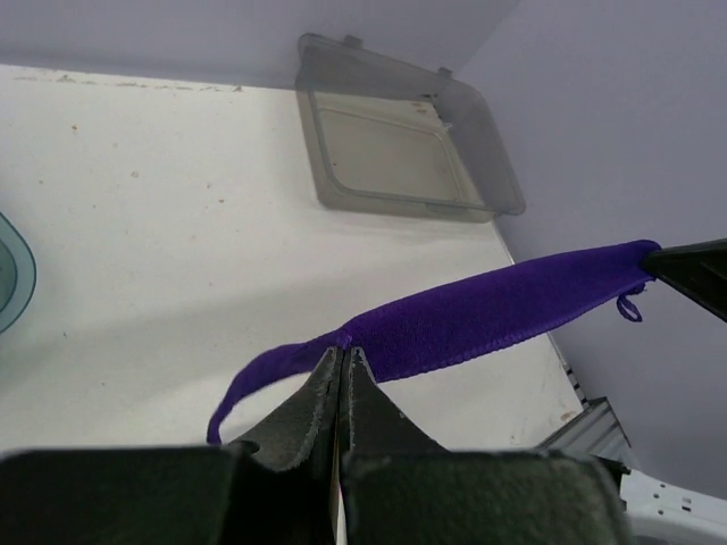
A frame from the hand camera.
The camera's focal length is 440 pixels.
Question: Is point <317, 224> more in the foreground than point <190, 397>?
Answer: No.

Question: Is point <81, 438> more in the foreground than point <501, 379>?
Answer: Yes.

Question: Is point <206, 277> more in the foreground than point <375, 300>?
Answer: Yes.

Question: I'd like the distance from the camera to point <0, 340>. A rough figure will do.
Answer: Point <0, 340> sits about 42 centimeters away.

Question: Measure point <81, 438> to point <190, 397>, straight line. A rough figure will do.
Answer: Just about 10 centimeters.

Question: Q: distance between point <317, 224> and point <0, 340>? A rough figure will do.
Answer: Somewhere around 40 centimeters.

